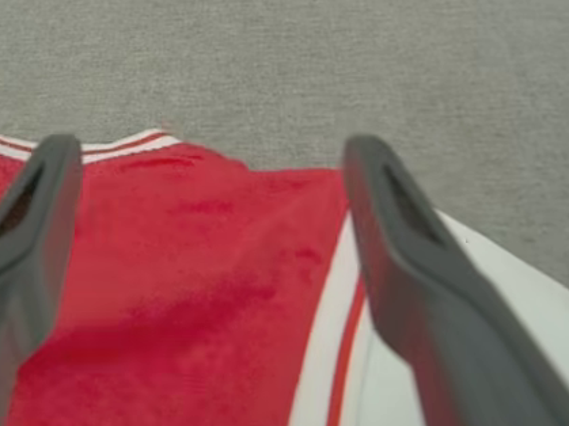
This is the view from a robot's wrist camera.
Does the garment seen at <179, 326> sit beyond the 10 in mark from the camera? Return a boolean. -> False
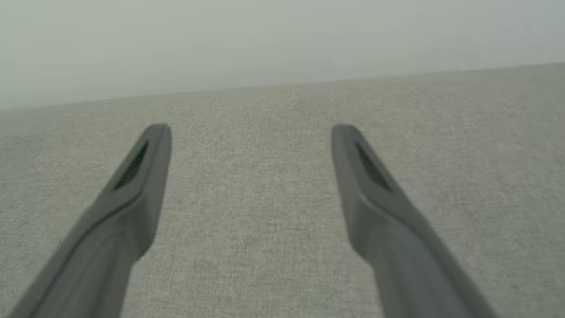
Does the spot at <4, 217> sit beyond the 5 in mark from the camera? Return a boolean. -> True
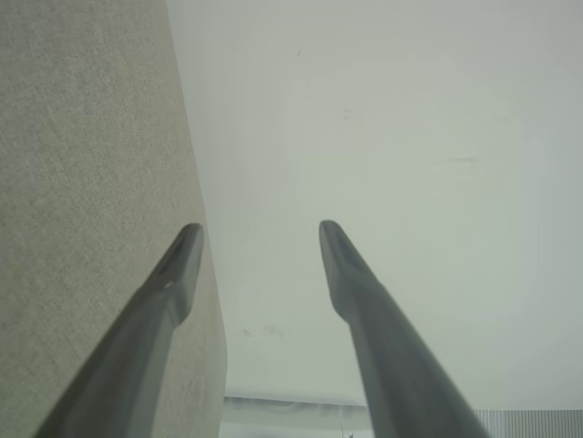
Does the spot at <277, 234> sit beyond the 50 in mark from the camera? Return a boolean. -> False
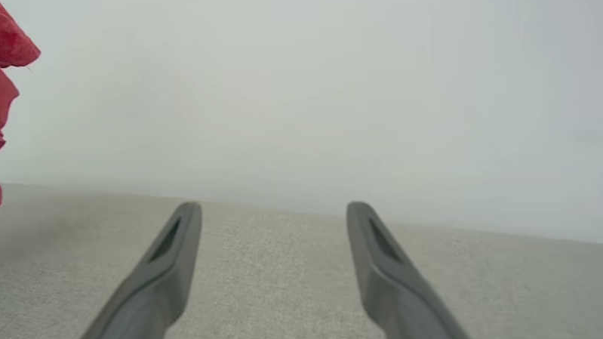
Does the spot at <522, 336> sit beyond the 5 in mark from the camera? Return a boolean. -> True
